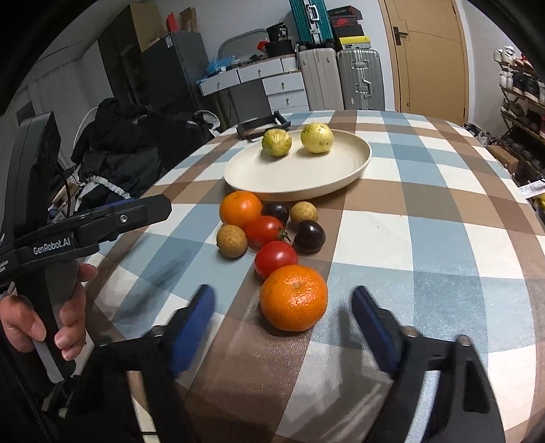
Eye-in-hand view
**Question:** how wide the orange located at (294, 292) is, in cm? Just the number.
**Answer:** 3.9

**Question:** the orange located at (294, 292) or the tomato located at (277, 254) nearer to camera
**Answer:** orange

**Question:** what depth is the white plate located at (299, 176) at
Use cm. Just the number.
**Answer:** 26.0

